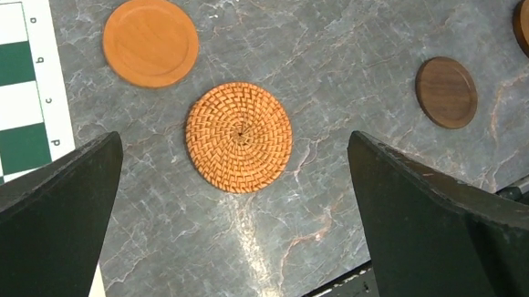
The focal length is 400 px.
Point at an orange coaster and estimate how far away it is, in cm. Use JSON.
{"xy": [151, 38], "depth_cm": 37.6}
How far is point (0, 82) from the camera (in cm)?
33.1
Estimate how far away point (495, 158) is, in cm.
48.4
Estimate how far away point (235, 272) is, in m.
0.36
